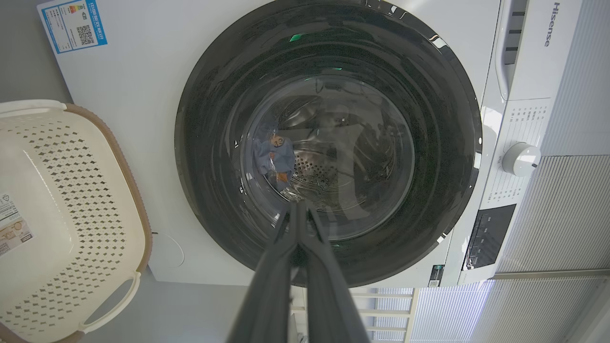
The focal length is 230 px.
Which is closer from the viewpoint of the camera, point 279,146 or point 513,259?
point 279,146

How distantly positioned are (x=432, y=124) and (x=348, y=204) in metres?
0.201

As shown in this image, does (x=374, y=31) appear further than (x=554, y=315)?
No

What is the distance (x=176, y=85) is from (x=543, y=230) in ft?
5.287

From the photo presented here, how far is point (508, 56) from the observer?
29.1 cm

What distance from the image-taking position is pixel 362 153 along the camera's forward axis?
40.9cm

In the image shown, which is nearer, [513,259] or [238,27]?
[238,27]

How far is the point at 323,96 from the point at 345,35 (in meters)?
0.099

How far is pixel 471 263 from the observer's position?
1.454 feet

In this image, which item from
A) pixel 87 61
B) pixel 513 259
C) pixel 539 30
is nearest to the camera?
pixel 539 30

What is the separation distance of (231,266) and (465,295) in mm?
1391

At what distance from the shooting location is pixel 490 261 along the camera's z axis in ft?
1.449

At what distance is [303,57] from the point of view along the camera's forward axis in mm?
314

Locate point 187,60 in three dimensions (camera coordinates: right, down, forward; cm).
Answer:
(-16.8, -15.2, 33.4)

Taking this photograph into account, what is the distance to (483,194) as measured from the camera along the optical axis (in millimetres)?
376

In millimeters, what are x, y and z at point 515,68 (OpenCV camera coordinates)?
(278, -128, 293)

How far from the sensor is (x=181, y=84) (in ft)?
1.141

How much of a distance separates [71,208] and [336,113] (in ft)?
1.550

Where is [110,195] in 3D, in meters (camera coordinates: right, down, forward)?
(-0.317, 0.049, 0.377)

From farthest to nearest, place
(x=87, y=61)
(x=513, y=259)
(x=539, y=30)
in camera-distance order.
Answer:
(x=513, y=259)
(x=87, y=61)
(x=539, y=30)

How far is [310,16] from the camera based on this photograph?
28.1cm

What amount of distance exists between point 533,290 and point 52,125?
197.9 cm

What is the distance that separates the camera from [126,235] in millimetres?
396
